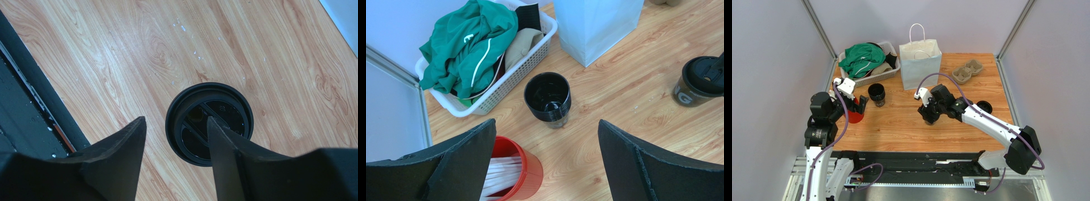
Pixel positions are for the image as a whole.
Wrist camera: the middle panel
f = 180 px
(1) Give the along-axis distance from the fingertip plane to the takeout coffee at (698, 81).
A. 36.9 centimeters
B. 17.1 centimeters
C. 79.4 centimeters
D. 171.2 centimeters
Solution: B. 17.1 centimeters
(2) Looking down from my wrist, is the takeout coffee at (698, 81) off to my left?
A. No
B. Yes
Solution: A. No
